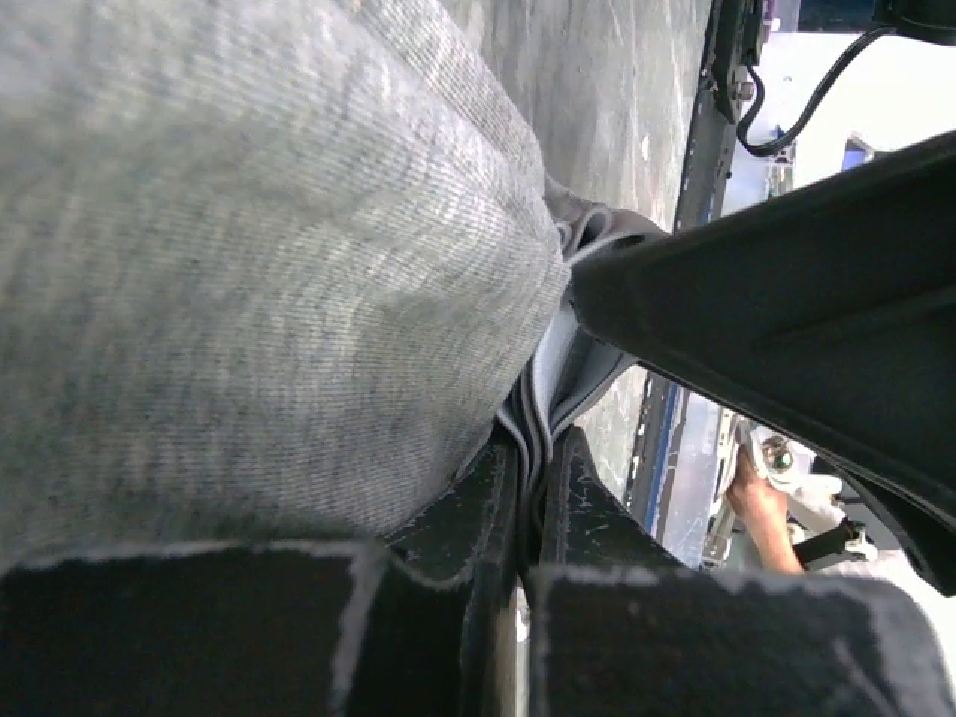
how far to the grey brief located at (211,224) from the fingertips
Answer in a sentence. The gap from the gripper tips to the grey brief located at (211,224) is around 11 cm.
